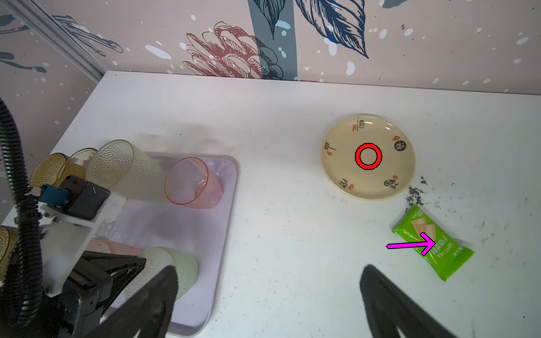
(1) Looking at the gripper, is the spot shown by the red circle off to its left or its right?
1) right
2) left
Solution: 1)
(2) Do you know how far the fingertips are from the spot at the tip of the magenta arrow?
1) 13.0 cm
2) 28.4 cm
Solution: 2)
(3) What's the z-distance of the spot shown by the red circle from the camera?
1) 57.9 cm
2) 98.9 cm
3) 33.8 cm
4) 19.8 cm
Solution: 3)
